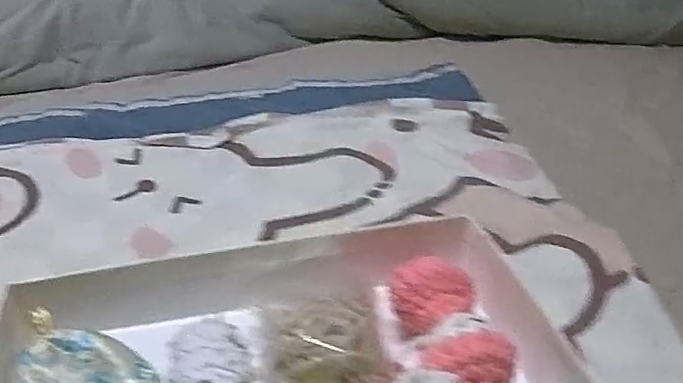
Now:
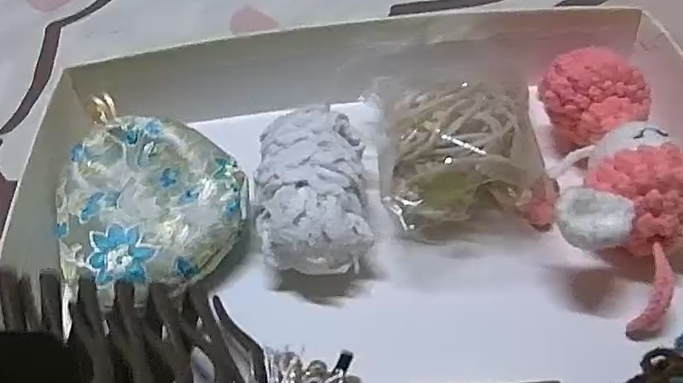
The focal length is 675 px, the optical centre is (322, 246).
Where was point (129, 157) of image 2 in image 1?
[67, 362]
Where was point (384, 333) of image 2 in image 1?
out of view
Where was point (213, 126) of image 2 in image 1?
[128, 334]
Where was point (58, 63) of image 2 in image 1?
out of view
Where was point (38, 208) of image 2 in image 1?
out of view
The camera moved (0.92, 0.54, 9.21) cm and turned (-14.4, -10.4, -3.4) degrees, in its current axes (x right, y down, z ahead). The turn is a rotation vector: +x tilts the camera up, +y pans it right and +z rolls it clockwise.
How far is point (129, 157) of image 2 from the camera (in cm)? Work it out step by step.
Match in image 1: (67, 362)
Lens distortion: too large to triangulate
Depth ≈ 29.6 cm
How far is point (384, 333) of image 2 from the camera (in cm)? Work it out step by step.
Match in image 1: out of view, so can't triangulate
Depth ≈ 26.9 cm
